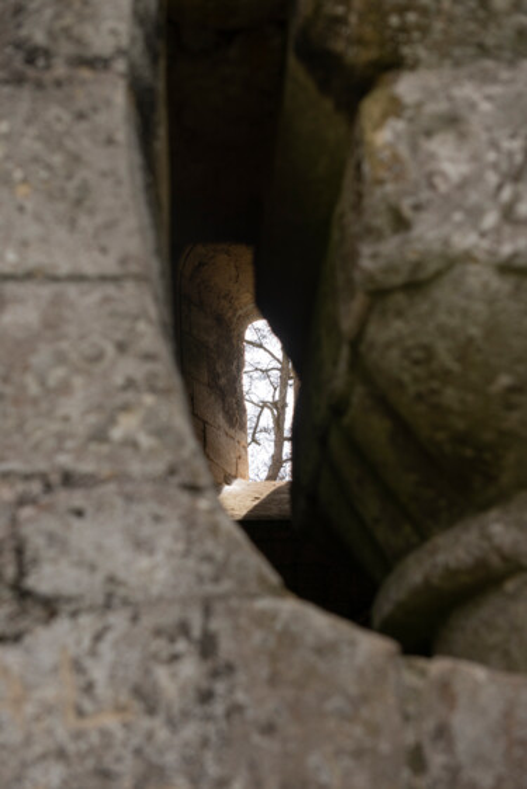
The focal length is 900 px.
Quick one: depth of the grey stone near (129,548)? Depth: 1.169 m.
